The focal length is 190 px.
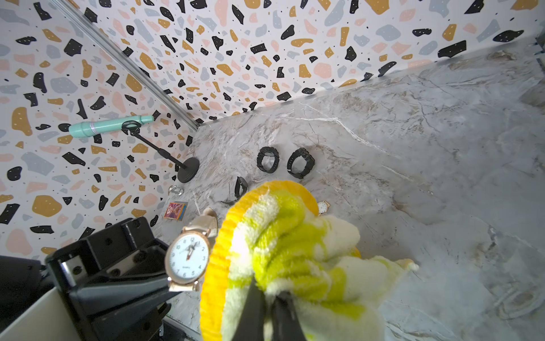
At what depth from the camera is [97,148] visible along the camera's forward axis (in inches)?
27.20

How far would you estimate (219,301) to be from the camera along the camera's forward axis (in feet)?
0.304

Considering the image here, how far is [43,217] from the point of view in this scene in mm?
577

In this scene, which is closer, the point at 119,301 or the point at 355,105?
the point at 119,301

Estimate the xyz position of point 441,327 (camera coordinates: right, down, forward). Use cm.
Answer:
(27.1, 23.0, 29.8)

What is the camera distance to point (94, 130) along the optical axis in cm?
60.2

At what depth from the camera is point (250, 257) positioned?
0.306ft

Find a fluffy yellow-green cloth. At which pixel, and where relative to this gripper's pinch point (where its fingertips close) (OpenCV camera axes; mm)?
(294, 250), offset (12, -14, -3)

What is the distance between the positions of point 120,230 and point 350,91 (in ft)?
2.170

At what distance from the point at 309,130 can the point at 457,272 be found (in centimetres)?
45.0

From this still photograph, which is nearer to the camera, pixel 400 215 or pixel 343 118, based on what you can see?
pixel 400 215

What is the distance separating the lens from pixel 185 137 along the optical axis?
3.280 ft

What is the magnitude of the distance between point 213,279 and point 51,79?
2.916 ft

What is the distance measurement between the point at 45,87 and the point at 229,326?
0.894m

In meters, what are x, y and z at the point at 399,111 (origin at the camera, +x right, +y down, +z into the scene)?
(0.344, -0.140, 0.501)

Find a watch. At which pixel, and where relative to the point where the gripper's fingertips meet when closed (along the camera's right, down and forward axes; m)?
(189, 256), offset (-0.055, 0.006, 0.037)

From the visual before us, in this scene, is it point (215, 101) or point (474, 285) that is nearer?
point (474, 285)

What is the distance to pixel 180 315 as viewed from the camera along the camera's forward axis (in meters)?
0.527

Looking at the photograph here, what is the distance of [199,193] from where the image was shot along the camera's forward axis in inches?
28.84
